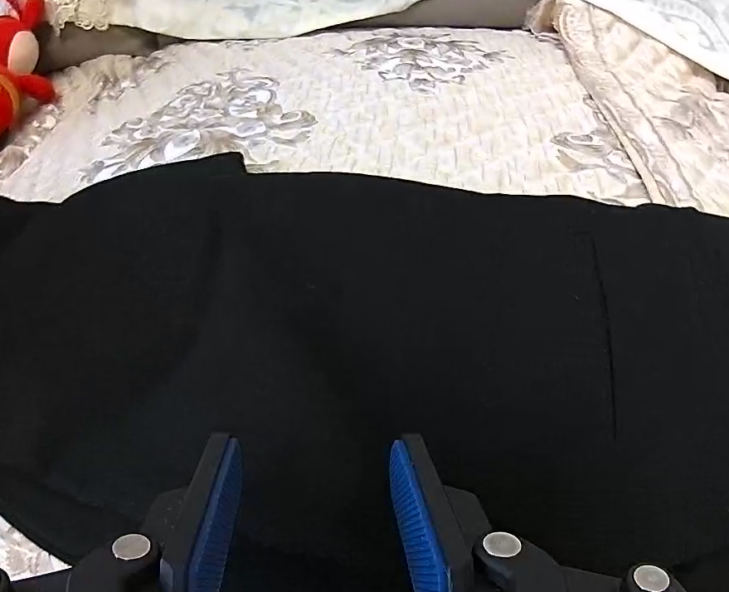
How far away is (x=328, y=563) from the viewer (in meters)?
0.137

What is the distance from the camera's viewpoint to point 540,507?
0.456 feet

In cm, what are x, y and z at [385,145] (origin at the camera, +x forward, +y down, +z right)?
(31.9, -9.7, 1.4)

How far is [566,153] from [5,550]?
1.204 feet

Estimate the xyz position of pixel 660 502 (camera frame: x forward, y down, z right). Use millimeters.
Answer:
(130, 62, 94)

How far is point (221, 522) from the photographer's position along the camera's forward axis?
0.298ft

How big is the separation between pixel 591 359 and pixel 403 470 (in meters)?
0.097

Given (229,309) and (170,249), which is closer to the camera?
(229,309)

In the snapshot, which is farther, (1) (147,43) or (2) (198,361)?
(1) (147,43)

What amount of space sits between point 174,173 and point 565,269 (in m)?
0.228

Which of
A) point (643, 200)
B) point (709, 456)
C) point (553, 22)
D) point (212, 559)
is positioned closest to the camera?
point (212, 559)

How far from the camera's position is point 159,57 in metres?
0.564

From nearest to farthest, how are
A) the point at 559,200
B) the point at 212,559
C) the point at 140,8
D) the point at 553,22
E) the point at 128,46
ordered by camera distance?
1. the point at 212,559
2. the point at 559,200
3. the point at 553,22
4. the point at 140,8
5. the point at 128,46

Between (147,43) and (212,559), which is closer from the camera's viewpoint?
(212,559)

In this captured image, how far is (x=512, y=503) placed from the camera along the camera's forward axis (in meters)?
0.142

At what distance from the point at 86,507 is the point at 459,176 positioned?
252 mm

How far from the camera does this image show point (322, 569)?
136 millimetres

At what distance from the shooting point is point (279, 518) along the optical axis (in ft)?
0.483

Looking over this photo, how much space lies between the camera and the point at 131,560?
0.068 metres

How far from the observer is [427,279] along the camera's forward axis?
8.20 inches

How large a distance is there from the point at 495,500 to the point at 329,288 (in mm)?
109

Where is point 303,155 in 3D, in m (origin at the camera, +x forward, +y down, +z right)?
(0.321, -0.092, -0.039)

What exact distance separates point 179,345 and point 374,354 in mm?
83
